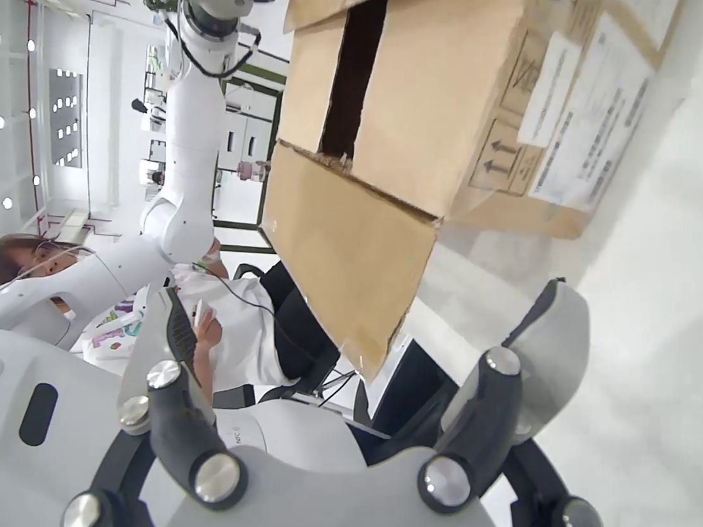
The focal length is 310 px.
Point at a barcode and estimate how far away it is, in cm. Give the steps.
Location: (568, 119)
Edges: (537, 191), (571, 112)
Size in pixels = √((571 − 537)² + (191 − 112)²) = 86 px
Physical size ≈ 4.7 cm
Distance = focal length × physical size / size in pixels = 310 × 4.7 / 86 = 16.9 cm
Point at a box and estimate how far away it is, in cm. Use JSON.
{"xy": [480, 91], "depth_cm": 13.7}
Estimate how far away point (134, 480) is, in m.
0.067
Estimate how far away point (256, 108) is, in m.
1.743
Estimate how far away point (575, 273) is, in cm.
23.9
